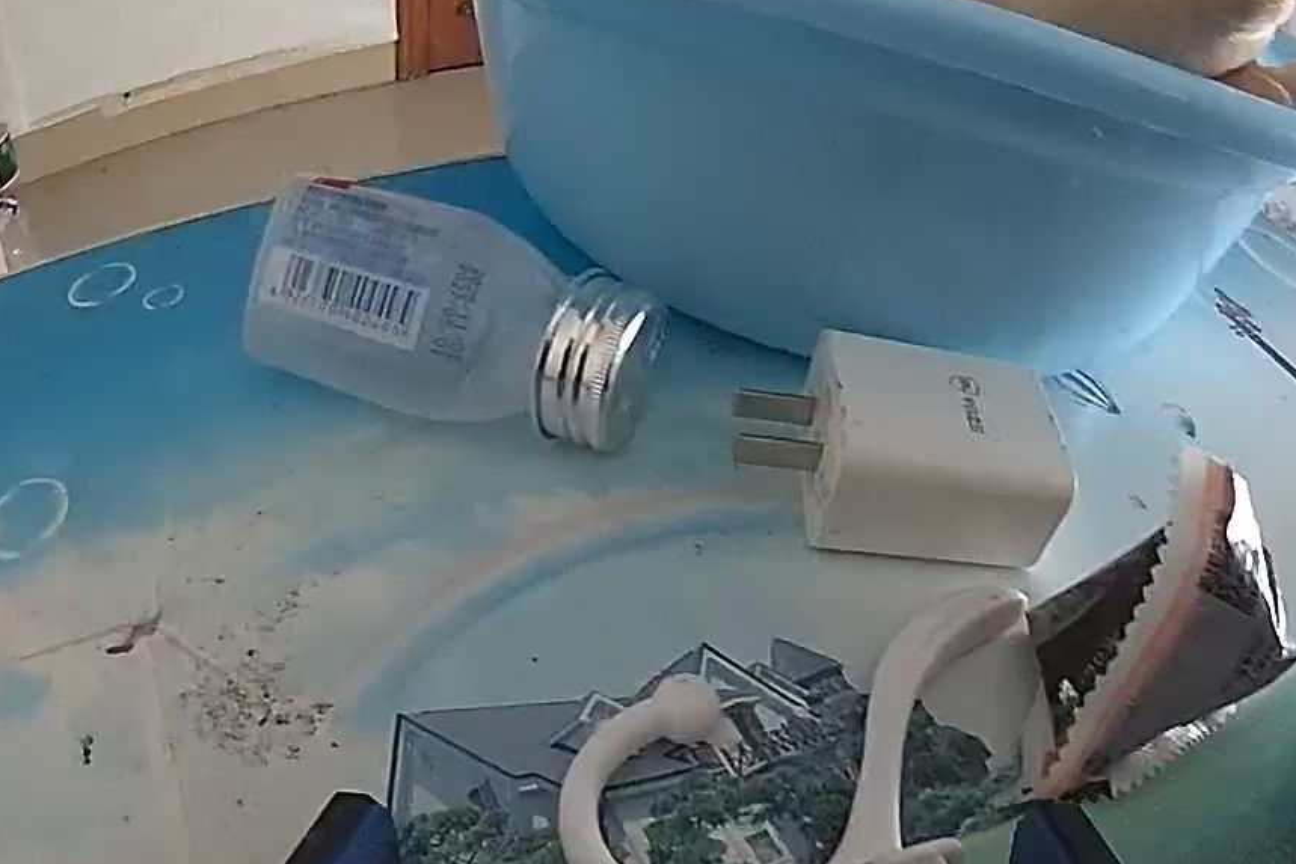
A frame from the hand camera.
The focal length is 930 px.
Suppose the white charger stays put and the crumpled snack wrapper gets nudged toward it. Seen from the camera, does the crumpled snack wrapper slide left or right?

Left.

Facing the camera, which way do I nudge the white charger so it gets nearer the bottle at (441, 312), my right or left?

Right.

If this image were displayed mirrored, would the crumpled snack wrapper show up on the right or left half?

Left.

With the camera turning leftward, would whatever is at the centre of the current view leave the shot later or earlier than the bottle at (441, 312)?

Earlier.

